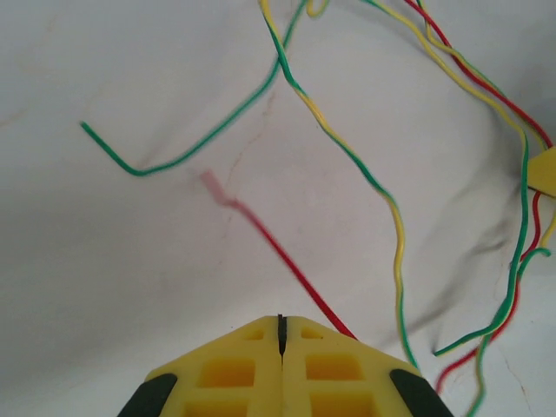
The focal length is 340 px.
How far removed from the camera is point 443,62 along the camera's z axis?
22.6 cm

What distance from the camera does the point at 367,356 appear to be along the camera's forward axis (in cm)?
6.9

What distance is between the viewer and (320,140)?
192mm

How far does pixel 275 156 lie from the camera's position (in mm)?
183

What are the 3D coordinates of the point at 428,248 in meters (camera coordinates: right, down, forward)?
(0.085, 0.023, 0.193)

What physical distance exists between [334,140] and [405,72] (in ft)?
0.239

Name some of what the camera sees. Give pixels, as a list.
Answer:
- green cable (200, 148)
- red cable (269, 238)

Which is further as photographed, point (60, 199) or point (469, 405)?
point (469, 405)

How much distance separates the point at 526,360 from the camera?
19.2cm

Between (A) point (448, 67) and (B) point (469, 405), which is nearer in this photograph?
(B) point (469, 405)

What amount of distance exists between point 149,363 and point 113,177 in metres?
0.086

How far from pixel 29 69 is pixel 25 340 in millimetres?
125

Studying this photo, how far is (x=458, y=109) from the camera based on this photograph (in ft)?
0.725

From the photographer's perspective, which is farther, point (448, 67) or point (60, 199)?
point (448, 67)

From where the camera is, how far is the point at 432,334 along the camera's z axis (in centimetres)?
18.2

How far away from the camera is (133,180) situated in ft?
0.535

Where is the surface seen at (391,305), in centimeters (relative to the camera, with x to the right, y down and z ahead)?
(6.0, 5.1, 18.0)

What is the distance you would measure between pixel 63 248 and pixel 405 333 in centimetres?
17.0
